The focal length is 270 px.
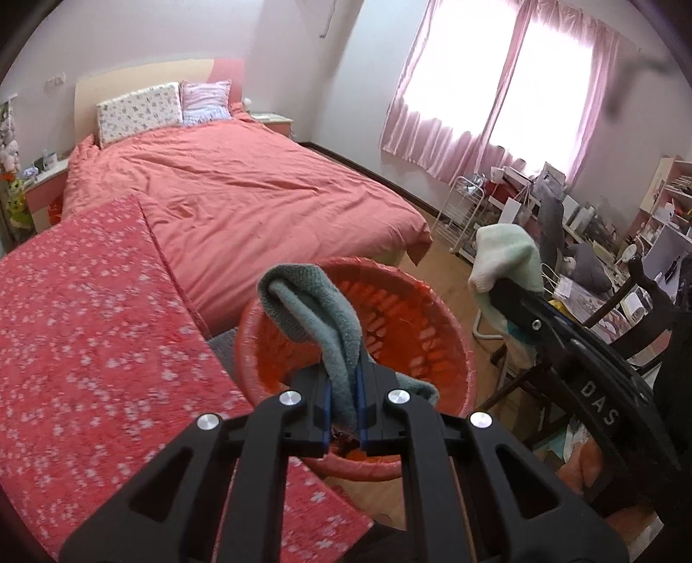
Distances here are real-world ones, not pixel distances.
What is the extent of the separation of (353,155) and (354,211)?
1.962 m

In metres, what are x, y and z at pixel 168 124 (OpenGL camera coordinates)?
(-1.232, 1.102, -1.289)

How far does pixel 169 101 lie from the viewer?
122.8 centimetres

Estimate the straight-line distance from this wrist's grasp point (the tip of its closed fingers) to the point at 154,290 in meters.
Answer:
0.228

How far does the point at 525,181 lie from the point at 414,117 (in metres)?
1.137

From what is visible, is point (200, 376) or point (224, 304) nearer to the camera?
point (200, 376)

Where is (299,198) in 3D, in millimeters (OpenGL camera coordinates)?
(-174, 320, -954)

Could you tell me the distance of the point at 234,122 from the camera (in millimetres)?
1566

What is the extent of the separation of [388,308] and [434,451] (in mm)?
331

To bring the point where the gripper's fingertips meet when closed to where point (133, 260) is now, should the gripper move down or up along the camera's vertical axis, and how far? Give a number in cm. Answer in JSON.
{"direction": "up", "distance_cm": 6.3}

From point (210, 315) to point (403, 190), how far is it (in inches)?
90.14

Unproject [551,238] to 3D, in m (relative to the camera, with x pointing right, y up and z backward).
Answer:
(0.916, 0.200, -0.909)

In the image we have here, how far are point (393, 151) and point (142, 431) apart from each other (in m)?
2.562

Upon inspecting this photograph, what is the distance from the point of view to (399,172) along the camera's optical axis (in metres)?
2.362

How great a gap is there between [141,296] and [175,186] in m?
0.854

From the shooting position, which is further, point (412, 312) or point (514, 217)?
point (514, 217)

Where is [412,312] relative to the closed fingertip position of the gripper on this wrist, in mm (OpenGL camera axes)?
(94, -4, -232)

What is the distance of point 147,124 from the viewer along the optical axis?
1165 millimetres

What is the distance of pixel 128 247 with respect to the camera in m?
0.256

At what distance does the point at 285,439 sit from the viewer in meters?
0.064

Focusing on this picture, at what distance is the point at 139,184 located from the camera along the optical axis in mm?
781

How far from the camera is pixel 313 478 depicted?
6.13 inches

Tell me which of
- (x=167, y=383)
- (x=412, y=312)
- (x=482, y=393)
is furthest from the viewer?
(x=482, y=393)

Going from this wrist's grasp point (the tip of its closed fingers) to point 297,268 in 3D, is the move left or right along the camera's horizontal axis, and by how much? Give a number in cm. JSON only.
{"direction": "left", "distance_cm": 1.9}

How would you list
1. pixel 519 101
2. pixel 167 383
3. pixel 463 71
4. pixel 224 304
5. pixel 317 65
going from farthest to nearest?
pixel 317 65 → pixel 463 71 → pixel 519 101 → pixel 224 304 → pixel 167 383

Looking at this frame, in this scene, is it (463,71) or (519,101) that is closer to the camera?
(519,101)

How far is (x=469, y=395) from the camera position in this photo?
252 millimetres
